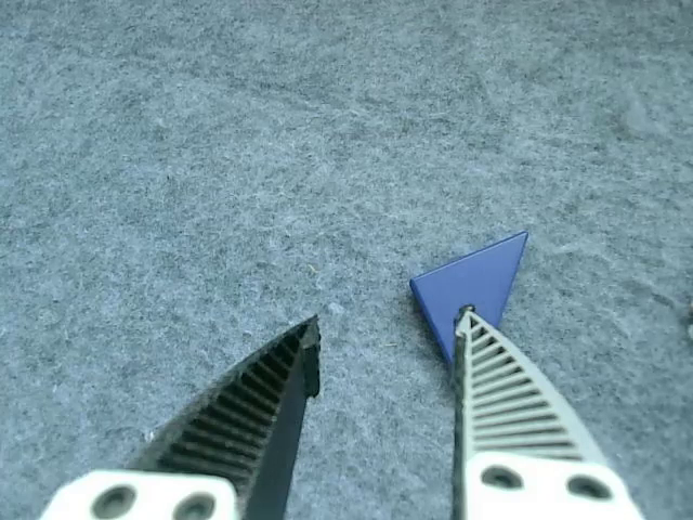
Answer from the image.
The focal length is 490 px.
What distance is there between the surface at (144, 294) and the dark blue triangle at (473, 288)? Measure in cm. approx. 12.6 centimeters
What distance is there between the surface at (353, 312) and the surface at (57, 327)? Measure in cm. approx. 11.6 centimeters
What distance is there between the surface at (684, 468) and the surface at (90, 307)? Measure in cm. approx. 21.8 centimeters
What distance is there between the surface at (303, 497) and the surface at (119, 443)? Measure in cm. approx. 6.9 centimeters
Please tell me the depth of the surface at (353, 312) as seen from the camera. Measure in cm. approx. 18.3 centimeters
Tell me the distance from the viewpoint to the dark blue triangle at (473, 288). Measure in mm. approx. 172 millimeters
